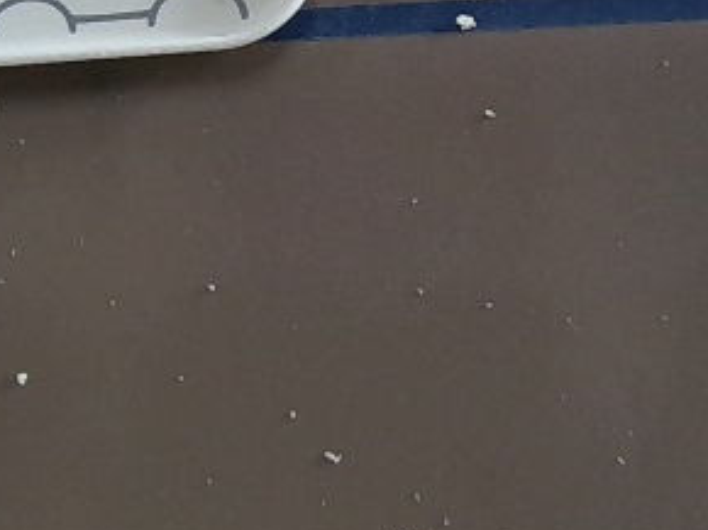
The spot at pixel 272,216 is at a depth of 34.9 cm.
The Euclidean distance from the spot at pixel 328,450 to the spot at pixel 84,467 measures 8.0 cm.
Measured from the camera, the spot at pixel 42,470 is 36.4 cm away.
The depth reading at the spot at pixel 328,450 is 34.9 cm.
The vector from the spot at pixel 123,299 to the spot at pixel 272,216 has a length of 5.5 cm.
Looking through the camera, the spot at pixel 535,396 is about 33.8 cm away.
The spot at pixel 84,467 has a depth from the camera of 36.2 cm.
